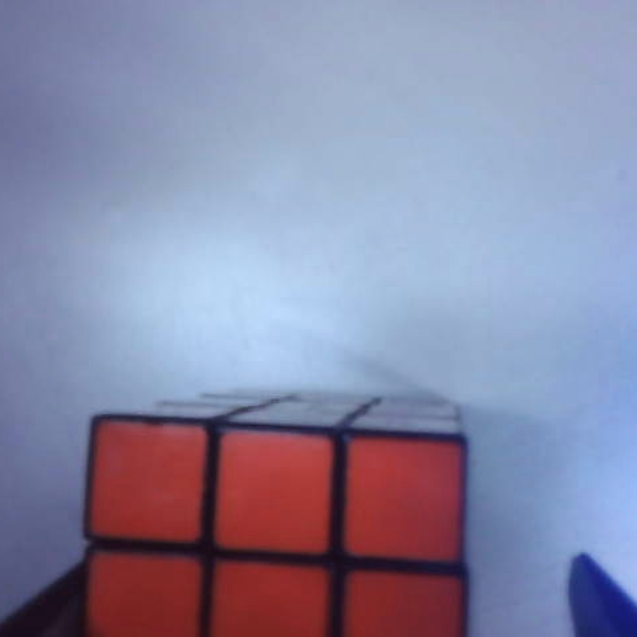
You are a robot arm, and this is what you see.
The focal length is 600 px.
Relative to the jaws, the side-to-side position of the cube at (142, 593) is 0.027 meters to the left.
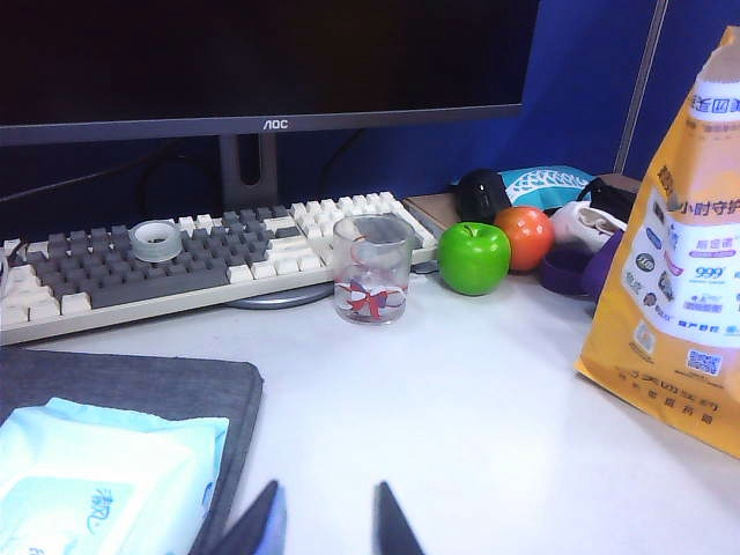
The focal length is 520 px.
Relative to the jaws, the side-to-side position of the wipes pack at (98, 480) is 0.129 meters to the left.
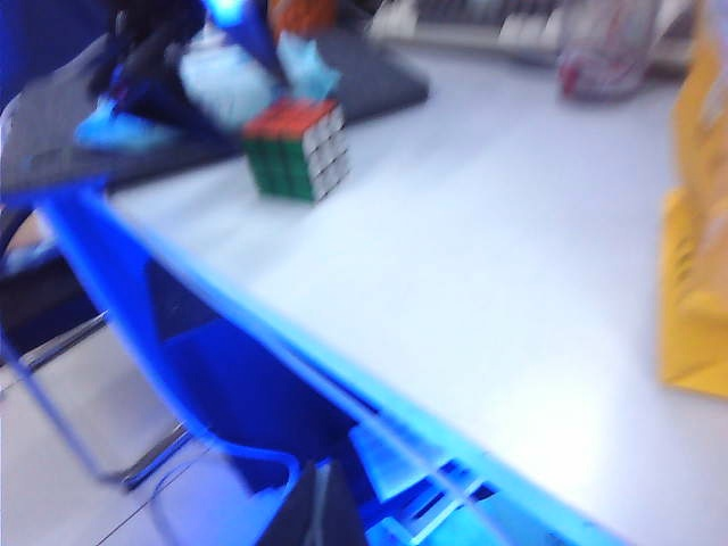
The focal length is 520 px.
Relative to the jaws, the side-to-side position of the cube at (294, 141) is 0.052 meters to the left.
